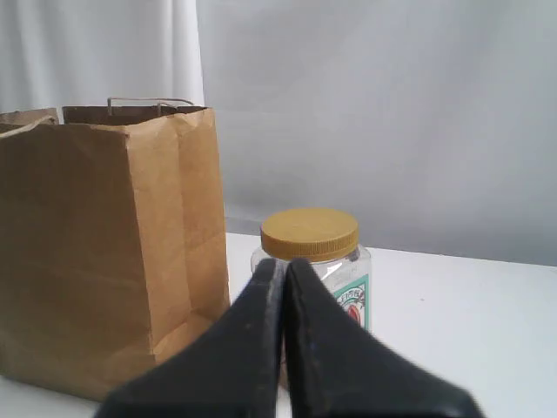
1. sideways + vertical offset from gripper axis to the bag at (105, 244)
left 0.14 m and down 0.09 m
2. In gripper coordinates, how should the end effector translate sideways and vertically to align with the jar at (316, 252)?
right 0.03 m and down 0.10 m
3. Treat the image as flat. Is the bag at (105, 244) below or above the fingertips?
above
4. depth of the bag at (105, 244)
0.36 m
